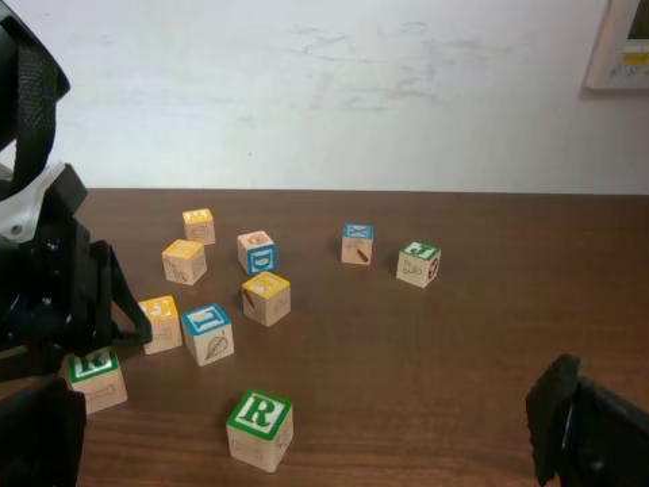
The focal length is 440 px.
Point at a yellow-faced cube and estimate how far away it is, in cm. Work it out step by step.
Location: (184, 257)
Edge pixels: (162, 262), (206, 262)
Span in the image = 206 - 162 = 44 px
Actual span ≈ 4.1 cm
Depth = focal length × actual span / span in the image = 440 × 4.1 / 44 = 41.0 cm
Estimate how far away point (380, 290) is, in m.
0.42
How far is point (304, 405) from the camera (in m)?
0.30
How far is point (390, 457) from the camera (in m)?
0.27
